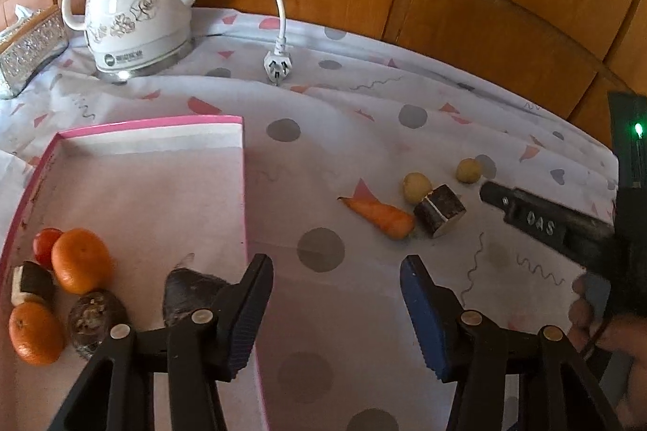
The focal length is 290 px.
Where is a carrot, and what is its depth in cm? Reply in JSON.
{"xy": [397, 224], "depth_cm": 19.5}
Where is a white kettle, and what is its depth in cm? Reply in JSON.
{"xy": [137, 22], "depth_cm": 23.1}
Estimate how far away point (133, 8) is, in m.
0.218
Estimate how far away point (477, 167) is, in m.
0.258
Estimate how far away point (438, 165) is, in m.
0.272
